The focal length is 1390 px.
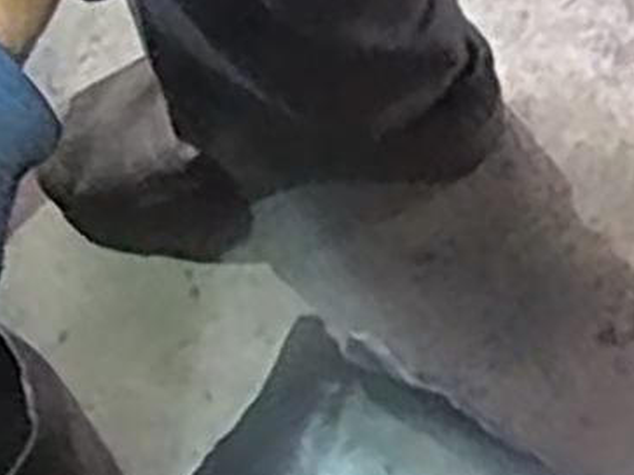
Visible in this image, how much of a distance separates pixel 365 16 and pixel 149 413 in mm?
273

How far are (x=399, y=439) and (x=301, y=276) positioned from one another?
0.364 ft

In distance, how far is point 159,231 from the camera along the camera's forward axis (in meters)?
0.795

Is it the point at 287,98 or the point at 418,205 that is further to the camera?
the point at 418,205

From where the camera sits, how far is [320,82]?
0.620m

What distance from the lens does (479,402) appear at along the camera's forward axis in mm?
754

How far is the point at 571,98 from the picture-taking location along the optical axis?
31.70 inches

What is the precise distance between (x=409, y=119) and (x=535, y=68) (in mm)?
126

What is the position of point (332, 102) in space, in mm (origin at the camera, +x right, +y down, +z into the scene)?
(7, -62, 645)

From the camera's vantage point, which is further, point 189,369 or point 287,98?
point 189,369

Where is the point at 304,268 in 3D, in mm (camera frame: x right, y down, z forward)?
(-7, 18, 791)

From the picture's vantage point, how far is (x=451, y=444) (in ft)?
2.437

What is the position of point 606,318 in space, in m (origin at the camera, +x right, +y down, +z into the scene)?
(0.161, 0.045, 0.773)

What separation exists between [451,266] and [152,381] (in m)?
0.180

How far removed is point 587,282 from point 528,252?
3.7 cm

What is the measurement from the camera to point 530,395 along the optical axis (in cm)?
75.6

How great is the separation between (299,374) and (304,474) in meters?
0.054

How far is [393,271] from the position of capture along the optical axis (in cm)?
78.6

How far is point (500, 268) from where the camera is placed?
78.4 centimetres

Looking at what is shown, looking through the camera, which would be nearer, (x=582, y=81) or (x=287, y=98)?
(x=287, y=98)

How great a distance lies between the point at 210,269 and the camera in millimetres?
791
